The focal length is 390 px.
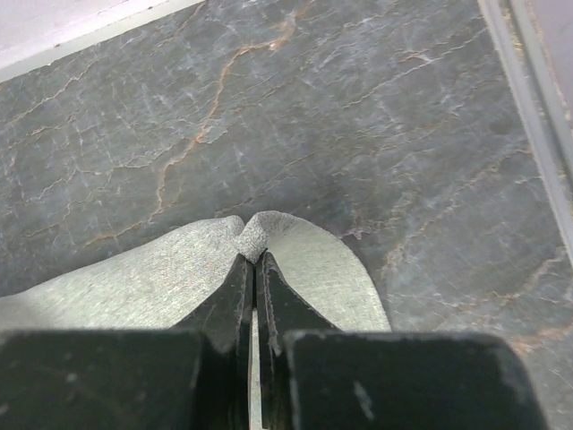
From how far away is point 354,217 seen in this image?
28.8 cm

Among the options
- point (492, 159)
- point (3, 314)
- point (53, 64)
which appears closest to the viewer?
point (492, 159)

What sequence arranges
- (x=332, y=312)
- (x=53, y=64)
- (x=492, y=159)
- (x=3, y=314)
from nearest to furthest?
(x=332, y=312)
(x=492, y=159)
(x=3, y=314)
(x=53, y=64)

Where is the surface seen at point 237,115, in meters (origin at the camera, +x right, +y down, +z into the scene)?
(-0.040, -0.082, 0.315)

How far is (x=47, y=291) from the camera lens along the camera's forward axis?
309 mm

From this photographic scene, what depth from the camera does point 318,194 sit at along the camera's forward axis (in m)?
0.295

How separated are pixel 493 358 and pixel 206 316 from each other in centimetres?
6.2

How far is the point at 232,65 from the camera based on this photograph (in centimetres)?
32.2

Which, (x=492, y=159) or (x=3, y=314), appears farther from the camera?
(x=3, y=314)

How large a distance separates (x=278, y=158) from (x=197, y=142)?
71mm

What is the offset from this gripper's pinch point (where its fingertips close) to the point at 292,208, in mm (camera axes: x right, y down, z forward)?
(16, -22, 149)

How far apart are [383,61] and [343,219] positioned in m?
0.124

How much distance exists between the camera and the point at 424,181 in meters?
0.283

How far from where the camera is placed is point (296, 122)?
30.5 cm

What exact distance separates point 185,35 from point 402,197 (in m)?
0.230

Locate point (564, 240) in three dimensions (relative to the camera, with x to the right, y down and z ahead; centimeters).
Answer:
(18.1, 1.7, 26.3)

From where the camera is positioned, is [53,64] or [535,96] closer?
[535,96]

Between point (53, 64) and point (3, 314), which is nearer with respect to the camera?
point (3, 314)

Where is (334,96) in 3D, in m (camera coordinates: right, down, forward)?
(0.036, -0.092, 0.302)

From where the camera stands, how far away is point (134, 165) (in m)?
0.328

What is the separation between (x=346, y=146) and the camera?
296 mm

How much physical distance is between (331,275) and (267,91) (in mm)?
155

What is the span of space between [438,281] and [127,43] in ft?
1.081

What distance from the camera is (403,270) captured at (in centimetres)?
27.8

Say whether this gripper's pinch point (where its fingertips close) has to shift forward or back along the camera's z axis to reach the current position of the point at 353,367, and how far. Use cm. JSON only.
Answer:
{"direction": "back", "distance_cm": 11.6}

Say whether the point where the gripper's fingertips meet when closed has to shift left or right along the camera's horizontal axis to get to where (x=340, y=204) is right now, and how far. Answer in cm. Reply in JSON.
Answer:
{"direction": "right", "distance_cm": 5.2}

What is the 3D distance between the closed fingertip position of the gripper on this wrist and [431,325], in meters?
0.174
